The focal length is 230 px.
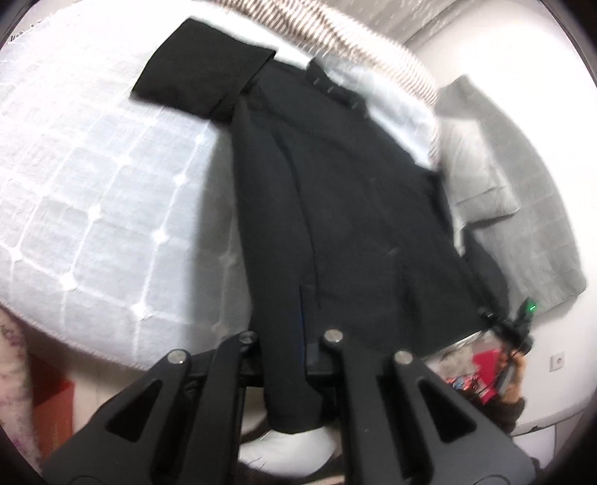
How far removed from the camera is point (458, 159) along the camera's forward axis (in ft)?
3.089

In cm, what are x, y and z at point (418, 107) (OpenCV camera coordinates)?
(58.6, -59.8, 81.2)

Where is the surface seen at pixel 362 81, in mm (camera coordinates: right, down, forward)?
(284, -620, 727)

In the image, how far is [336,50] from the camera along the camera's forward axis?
0.659 m

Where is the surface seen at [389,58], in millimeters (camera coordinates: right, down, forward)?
(435, -787, 710)

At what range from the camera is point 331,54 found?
0.671 m

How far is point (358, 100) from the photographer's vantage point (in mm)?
621

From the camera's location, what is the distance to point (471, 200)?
0.892 meters

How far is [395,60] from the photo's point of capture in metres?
0.726

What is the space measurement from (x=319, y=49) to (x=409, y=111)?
46.8 centimetres

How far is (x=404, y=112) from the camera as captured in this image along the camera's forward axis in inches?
31.81

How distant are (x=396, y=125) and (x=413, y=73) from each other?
0.349m

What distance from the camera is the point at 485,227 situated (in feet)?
2.934

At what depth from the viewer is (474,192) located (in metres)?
0.883
